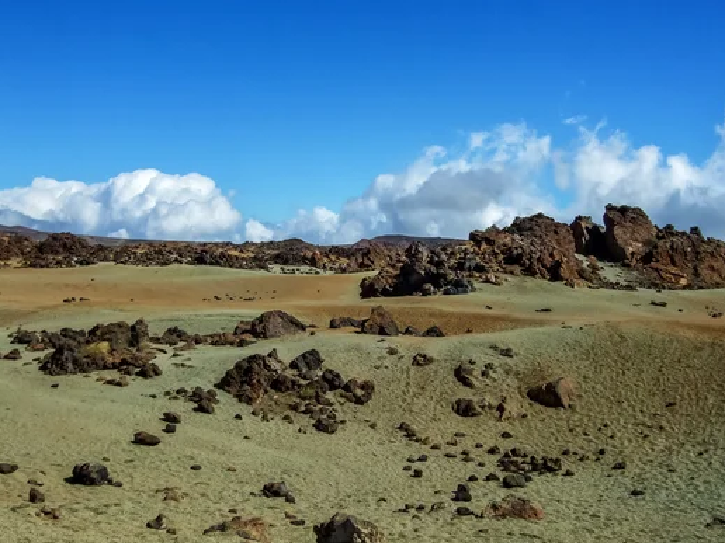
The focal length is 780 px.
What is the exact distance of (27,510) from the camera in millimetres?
11323

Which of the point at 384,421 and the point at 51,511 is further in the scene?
the point at 384,421

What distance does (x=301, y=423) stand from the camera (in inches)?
778

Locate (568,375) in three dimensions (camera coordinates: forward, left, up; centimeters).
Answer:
(2277, -606, -306)

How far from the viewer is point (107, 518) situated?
11633 millimetres

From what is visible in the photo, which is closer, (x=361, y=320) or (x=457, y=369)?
(x=457, y=369)

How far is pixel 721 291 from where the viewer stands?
154 ft

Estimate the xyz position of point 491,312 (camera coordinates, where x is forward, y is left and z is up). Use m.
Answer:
(33.25, -5.52, -1.75)

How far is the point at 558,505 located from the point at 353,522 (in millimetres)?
5509

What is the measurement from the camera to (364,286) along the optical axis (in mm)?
43688

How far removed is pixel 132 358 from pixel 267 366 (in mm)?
4184

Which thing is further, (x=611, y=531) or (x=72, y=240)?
(x=72, y=240)

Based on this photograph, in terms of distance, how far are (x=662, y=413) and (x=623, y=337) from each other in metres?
4.68

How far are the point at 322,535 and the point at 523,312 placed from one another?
24771 mm

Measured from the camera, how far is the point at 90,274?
51424 millimetres

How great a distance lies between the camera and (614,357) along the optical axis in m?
23.7

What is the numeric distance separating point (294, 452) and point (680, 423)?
10.0 meters

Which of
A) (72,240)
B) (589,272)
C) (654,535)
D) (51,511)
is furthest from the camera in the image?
(72,240)

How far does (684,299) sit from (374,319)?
23.9m

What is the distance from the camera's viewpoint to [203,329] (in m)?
28.7

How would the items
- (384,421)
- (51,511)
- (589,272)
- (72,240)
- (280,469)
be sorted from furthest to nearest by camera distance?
(72,240)
(589,272)
(384,421)
(280,469)
(51,511)

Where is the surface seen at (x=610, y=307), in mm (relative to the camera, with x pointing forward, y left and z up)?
(37364, -11996, -1769)

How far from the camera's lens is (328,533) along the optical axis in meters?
11.3
